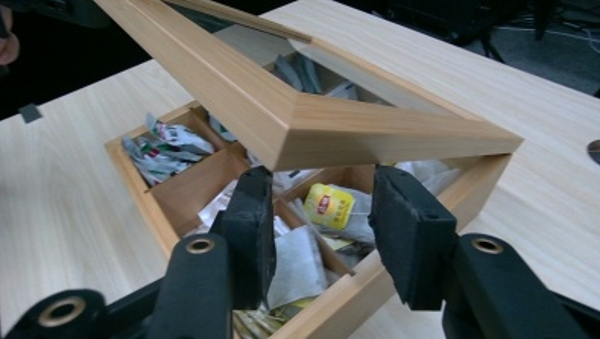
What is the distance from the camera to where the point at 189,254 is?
63 millimetres

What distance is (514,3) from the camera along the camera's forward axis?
5.590ft

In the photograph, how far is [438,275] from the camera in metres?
0.071

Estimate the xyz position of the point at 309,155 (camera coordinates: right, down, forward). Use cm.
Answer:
(0.2, -0.3, 7.7)

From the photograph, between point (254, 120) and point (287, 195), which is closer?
point (254, 120)

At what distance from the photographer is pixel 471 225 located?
28.3 centimetres

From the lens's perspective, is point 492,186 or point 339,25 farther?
point 339,25

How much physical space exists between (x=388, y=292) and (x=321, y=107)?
0.184m

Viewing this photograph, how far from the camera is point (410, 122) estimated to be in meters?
0.111

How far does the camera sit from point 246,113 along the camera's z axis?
7.8 cm

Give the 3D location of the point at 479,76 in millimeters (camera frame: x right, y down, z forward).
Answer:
(232, -120, 429)

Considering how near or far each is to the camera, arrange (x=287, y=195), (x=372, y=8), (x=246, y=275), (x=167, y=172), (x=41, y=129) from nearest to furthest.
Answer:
(x=246, y=275)
(x=287, y=195)
(x=167, y=172)
(x=41, y=129)
(x=372, y=8)

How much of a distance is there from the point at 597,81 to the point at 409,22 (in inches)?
33.52

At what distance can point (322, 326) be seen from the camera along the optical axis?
0.565 ft

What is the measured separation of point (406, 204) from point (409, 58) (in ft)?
1.475

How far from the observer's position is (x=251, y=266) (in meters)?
0.072

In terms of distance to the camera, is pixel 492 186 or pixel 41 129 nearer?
pixel 492 186

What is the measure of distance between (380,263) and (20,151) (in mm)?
450

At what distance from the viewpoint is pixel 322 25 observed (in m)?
0.563

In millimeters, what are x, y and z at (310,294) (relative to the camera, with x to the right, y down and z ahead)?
(6, 70, 186)

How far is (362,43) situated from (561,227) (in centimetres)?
35.8

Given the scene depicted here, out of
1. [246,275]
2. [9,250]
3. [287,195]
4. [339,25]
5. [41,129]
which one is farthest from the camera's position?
[339,25]

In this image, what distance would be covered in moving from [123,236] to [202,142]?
11.9 cm
